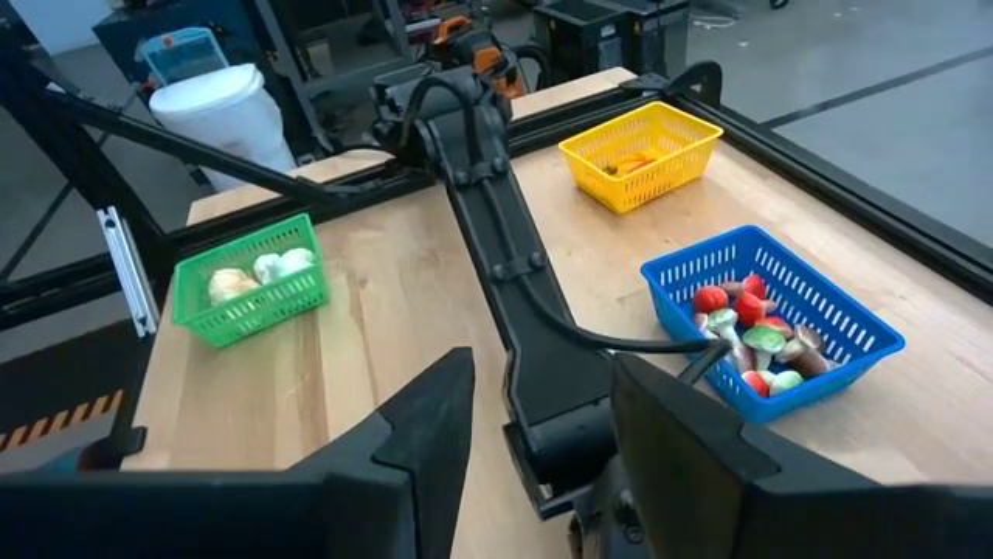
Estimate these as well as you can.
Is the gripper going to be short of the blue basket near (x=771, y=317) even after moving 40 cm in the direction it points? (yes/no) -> no
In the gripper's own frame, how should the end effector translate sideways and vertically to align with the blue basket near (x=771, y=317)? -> 0.21 m to the right; 0.11 m down
